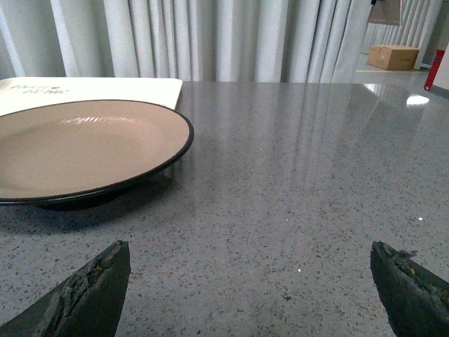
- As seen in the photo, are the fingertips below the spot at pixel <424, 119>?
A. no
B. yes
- B. yes
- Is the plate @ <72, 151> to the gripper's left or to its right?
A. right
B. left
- B. left
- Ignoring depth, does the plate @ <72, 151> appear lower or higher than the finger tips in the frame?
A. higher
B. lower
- A. higher
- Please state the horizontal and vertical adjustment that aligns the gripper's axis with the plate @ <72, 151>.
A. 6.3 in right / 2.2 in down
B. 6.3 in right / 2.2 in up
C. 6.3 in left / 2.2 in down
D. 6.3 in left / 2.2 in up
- C. 6.3 in left / 2.2 in down
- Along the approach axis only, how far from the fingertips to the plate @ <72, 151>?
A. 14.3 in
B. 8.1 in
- B. 8.1 in
